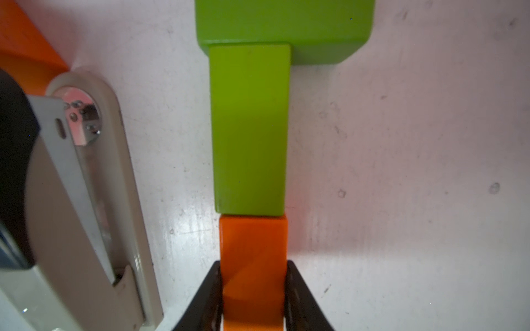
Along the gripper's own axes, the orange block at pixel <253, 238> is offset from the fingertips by 0.2 cm to the left, 2.6 cm up and 0.4 cm back.
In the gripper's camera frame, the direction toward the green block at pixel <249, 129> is up.
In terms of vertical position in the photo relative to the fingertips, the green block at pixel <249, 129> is further up.
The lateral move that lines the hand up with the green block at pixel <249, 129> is 0.4 cm to the left.
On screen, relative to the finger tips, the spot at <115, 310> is lower.
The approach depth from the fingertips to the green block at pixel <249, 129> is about 1.0 cm.
